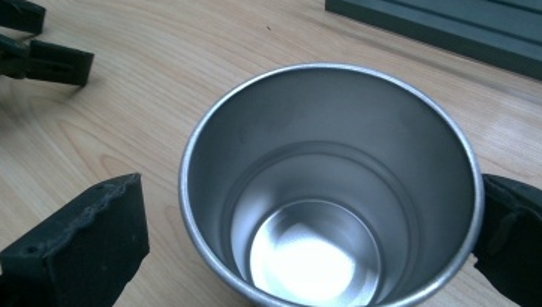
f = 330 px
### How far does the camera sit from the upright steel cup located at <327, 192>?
~15.8 cm

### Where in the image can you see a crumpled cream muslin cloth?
There isn't a crumpled cream muslin cloth in this view.

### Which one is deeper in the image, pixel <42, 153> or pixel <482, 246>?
Pixel <42, 153>

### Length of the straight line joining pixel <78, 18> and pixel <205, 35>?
~12.5 cm

